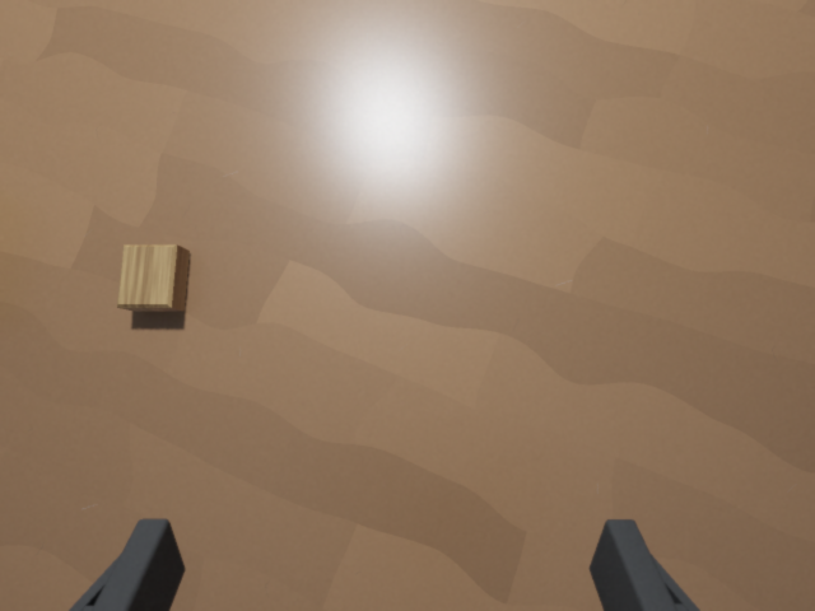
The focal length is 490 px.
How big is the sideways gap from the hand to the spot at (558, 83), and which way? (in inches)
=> Right 3.1 inches.
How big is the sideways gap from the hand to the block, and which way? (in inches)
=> Left 4.3 inches.
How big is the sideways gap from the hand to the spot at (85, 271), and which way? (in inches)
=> Left 5.9 inches.
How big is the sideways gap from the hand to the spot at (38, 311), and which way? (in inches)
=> Left 6.8 inches.
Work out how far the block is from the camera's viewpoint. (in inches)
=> 8.7 inches.
